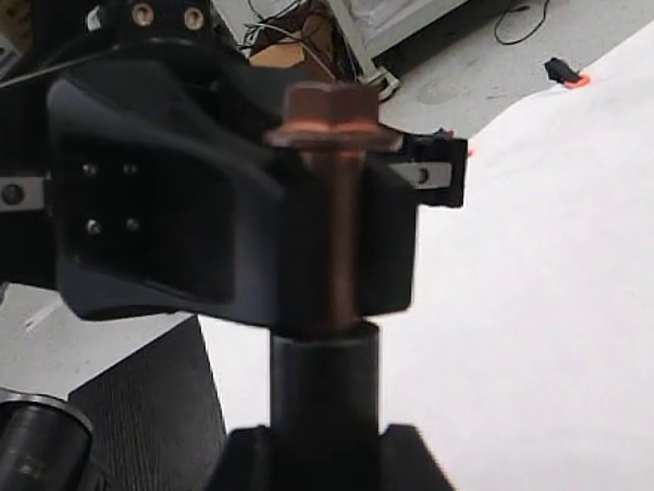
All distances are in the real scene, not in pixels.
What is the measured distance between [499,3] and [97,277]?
97.67 inches

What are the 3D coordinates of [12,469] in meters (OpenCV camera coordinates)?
(-0.179, 0.127, 0.416)

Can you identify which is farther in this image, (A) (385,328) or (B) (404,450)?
(A) (385,328)

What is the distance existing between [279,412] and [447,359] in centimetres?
43.1

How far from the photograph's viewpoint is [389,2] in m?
2.29

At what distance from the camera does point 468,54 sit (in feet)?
7.46

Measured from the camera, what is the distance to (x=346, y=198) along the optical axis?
0.10 metres

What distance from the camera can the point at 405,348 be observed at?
1.815ft

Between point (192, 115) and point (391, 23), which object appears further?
point (391, 23)

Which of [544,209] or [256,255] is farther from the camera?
[544,209]

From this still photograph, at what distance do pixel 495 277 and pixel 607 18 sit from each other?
67.76 inches

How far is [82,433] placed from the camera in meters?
0.46

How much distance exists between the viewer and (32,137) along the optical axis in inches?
5.95

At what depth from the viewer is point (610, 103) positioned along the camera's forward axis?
2.100ft

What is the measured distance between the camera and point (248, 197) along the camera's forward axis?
0.11 m

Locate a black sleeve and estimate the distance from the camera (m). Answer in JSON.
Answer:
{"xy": [325, 435], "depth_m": 0.106}

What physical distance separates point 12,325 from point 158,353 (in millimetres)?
2354

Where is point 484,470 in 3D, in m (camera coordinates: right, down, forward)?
(0.096, 0.138, 0.449)
